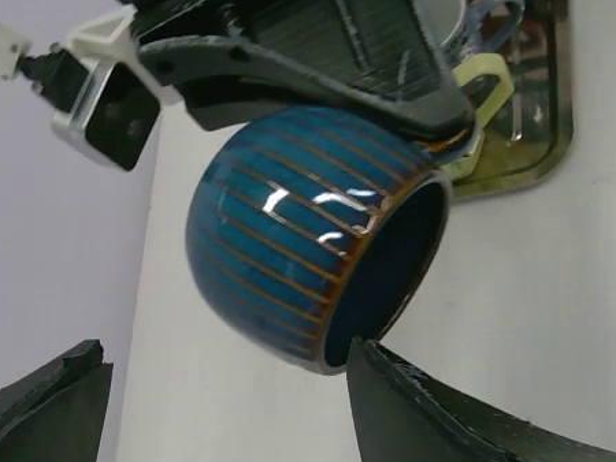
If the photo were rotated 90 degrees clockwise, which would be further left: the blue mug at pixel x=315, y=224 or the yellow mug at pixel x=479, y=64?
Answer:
the blue mug
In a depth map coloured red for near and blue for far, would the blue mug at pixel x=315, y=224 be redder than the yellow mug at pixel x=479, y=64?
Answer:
yes
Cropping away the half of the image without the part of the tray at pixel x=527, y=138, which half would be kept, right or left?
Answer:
right
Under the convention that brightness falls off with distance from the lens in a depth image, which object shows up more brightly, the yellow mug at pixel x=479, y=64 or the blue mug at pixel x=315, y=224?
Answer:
the blue mug
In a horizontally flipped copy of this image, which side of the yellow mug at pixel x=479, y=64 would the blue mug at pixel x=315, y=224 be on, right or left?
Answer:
right
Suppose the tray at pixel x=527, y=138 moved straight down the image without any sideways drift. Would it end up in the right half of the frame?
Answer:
yes
